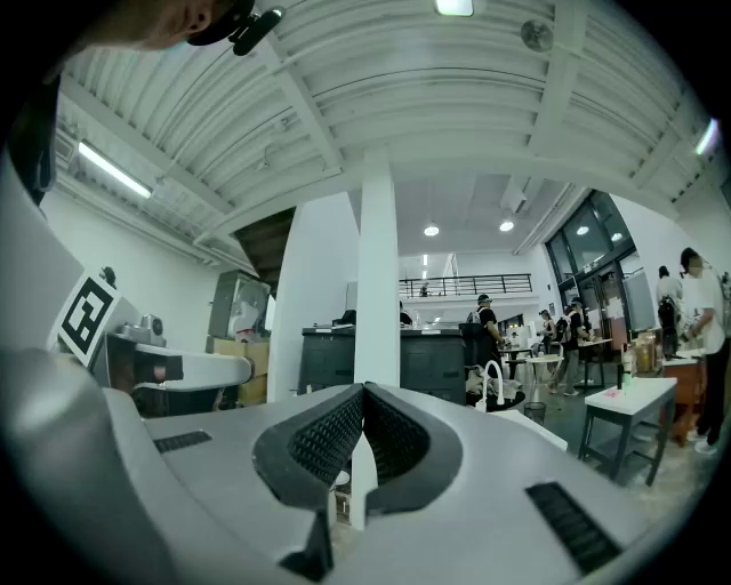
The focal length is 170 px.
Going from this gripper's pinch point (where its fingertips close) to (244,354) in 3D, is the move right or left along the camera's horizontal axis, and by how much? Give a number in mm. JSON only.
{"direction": "left", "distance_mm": 890}

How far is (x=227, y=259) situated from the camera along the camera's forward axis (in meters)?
2.575

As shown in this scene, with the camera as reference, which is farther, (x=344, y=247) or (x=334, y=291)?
(x=344, y=247)

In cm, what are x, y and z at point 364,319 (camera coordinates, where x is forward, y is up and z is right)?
(88.5, -12.2, -0.7)

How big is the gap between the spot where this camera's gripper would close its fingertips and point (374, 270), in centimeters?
86.6

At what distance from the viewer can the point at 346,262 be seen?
2753 millimetres

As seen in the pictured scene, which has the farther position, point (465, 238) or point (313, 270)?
point (465, 238)

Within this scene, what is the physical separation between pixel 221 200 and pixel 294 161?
118.3 centimetres

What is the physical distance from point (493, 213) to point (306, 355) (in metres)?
5.793

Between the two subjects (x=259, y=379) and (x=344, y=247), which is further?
(x=344, y=247)

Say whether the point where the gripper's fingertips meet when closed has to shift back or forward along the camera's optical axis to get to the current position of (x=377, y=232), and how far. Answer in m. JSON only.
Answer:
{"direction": "forward", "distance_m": 0.907}

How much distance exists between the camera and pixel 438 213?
4.421 metres

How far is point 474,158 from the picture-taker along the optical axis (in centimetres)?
104.6

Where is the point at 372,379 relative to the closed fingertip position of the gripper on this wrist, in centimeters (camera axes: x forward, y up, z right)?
(68.1, -35.5, 3.9)

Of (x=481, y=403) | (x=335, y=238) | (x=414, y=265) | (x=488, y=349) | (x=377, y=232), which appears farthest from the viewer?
(x=414, y=265)

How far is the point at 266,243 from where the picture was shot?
92.53 inches

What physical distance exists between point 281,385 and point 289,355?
257mm

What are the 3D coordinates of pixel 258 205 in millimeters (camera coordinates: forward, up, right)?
(1622, 1017, -1206)

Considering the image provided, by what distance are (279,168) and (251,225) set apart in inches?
38.71

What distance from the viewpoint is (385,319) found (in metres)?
0.854

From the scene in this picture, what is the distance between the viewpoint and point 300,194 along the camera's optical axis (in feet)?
5.096

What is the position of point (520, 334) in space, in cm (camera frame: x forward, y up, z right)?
(480.0, -134.8, 539.6)

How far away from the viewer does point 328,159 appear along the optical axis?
1251 mm

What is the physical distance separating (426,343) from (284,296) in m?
1.170

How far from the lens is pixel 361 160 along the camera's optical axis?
1324 mm

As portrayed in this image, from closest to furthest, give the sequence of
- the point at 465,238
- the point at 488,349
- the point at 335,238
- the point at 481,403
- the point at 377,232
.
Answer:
the point at 481,403 → the point at 377,232 → the point at 488,349 → the point at 335,238 → the point at 465,238

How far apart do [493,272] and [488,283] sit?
0.537 meters
